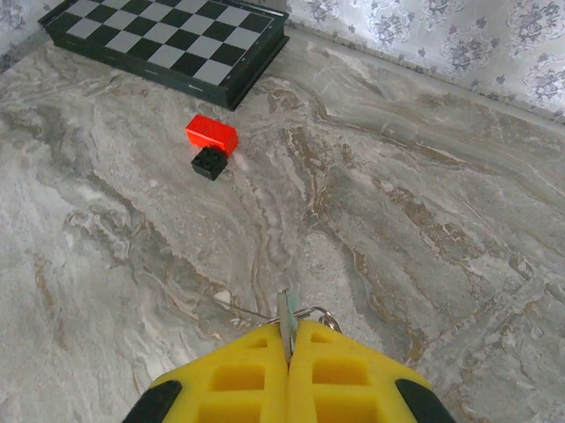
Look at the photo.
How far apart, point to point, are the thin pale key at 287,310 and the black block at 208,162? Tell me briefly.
35.7cm or so.
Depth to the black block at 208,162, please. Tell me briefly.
The black block at 208,162 sits about 42.2cm away.
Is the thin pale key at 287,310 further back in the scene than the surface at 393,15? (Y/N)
N
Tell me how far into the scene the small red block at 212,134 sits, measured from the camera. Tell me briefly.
About 43.0cm.
